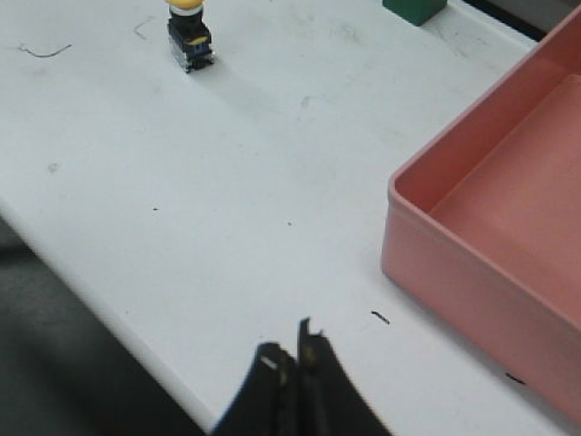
* **distance from camera to the spot at (413, 192):** 16.4 inches.
* **sensor-to-spot at (256, 163) distance:** 19.8 inches.
* **distance from camera to the spot at (158, 213):** 18.5 inches.
* **greater camera distance (the spot at (435, 230), the spot at (422, 126)):** The spot at (422, 126).
* **the spot at (89, 350) depth value:** 46.6 inches.
* **the spot at (151, 414) depth (from camera):** 44.2 inches.
* **true distance the spot at (413, 192) to the spot at (422, 126):** 5.3 inches.
* **the spot at (256, 163) to the spot at (435, 230) straight line:** 7.7 inches.
